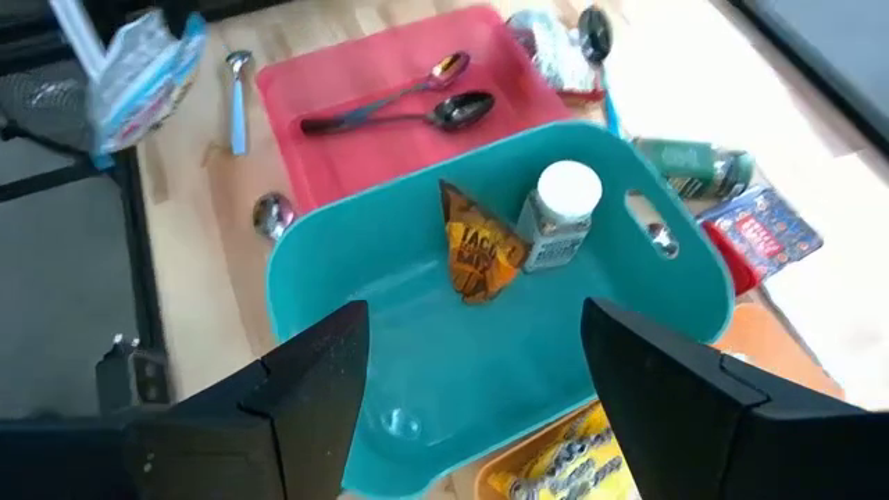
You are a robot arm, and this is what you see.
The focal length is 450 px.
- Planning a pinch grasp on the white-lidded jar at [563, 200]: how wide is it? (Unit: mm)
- 52 millimeters.
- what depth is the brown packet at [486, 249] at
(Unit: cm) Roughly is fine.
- 33 centimeters.
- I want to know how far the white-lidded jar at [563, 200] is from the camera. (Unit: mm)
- 322 millimeters.
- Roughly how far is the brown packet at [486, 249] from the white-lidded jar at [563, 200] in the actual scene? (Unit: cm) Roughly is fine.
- 6 centimeters.
